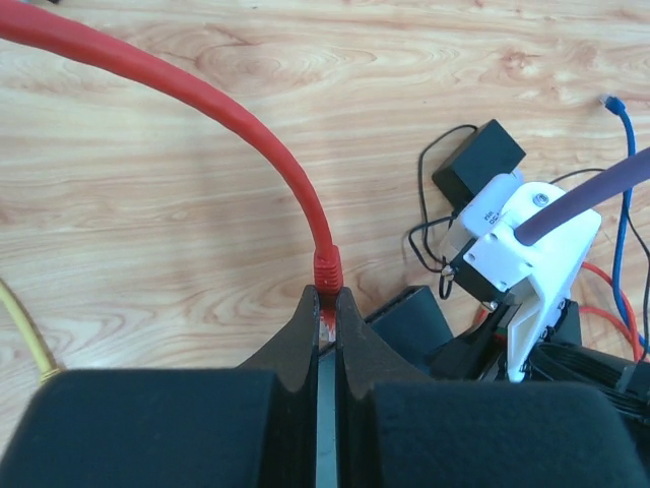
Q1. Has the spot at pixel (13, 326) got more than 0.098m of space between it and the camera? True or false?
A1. true

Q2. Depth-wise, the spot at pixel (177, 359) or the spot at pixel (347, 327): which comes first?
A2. the spot at pixel (347, 327)

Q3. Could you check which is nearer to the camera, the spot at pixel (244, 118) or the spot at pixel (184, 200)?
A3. the spot at pixel (244, 118)

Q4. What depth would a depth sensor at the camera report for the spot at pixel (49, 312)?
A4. 0.230m

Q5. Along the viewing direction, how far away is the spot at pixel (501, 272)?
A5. 0.140m

